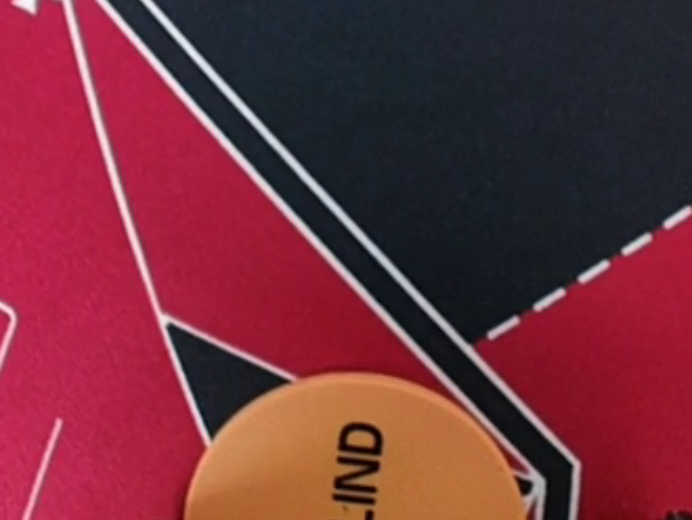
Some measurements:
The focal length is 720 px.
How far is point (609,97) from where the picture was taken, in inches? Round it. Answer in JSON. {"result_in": 4}
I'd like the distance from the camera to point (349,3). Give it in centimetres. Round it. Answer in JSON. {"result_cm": 10}
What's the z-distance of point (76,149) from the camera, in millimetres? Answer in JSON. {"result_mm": 102}
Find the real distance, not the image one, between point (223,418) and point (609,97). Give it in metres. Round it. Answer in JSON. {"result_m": 0.07}
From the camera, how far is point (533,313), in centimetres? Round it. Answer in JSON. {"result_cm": 10}
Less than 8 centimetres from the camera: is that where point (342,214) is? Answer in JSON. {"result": false}
